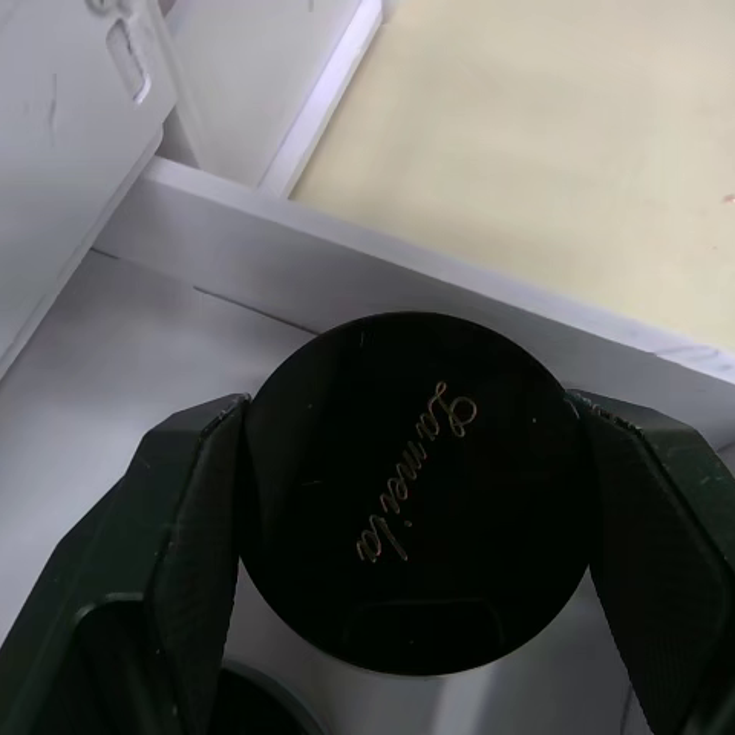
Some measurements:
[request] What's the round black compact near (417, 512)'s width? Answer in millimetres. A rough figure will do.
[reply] roughly 47 mm
